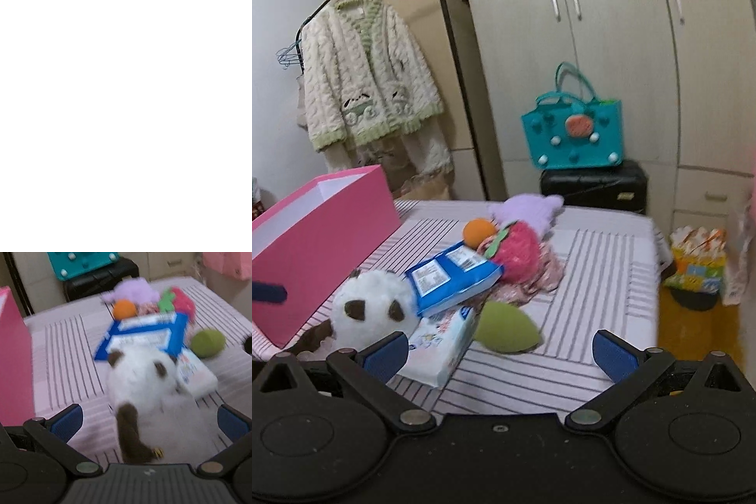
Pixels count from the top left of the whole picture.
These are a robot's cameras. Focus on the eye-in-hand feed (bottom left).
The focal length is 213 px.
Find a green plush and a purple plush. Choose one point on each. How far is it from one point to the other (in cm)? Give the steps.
Green plush: pixel (208, 343), depth ≈ 27.4 cm
Purple plush: pixel (132, 290), depth ≈ 37.7 cm
Gap across the image ≈ 15.0 cm
Depth gap = 37.7 − 27.4 = 10.3 cm
Distance = √(gap across the image² + depth gap²) = √(15.0² + 10.3²) = 18.2 cm
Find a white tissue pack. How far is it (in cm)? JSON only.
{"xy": [197, 374], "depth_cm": 24.3}
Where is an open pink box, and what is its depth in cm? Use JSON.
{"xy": [3, 357], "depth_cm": 19.2}
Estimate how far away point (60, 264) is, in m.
0.783
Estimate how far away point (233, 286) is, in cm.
101.8
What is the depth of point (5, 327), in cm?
22.0
